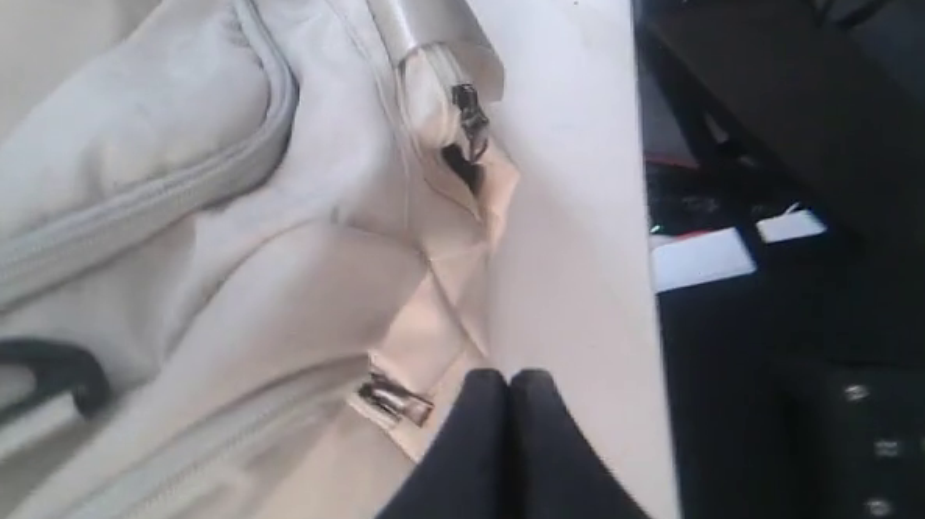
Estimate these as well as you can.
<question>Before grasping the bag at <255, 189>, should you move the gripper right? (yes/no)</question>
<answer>No.</answer>
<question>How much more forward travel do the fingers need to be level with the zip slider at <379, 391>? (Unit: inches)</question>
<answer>6.4in.</answer>
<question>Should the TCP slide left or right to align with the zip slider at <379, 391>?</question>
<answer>Left.</answer>
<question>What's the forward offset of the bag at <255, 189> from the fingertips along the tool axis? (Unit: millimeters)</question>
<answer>173mm.</answer>
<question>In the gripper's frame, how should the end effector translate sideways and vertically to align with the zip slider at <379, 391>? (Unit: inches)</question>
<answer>Left 1.9in; down 3.9in.</answer>
